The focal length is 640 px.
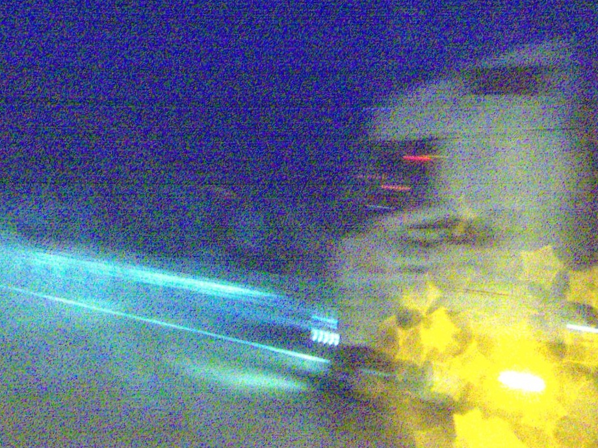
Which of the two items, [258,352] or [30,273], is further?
[30,273]

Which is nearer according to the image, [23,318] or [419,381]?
[419,381]

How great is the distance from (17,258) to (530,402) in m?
17.9

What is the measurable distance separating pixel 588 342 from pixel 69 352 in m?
6.04

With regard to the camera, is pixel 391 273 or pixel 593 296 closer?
pixel 593 296

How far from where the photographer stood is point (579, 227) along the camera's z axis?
233 inches

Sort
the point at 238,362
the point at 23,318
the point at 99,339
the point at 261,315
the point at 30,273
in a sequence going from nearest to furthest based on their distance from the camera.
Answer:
1. the point at 238,362
2. the point at 99,339
3. the point at 23,318
4. the point at 261,315
5. the point at 30,273

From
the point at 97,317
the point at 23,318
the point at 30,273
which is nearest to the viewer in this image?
the point at 23,318

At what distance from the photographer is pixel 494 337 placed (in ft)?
20.4

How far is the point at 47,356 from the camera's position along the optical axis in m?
7.64

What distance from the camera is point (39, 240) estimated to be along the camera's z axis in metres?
19.5

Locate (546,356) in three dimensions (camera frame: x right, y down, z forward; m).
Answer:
(2.30, 1.19, 5.87)

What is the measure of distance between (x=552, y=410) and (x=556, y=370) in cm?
37

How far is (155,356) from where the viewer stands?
8.57 m

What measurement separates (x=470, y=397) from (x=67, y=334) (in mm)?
5937

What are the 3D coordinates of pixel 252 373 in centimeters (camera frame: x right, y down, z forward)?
(-61, 189, 831)

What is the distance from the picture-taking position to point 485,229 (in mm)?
6371

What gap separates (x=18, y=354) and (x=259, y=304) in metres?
7.78

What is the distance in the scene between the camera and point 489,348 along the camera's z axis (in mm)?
6137

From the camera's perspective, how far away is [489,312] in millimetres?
6240

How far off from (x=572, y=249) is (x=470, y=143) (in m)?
1.48

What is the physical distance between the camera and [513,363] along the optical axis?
605cm

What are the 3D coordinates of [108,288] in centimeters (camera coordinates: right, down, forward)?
(-533, 176, 1800)
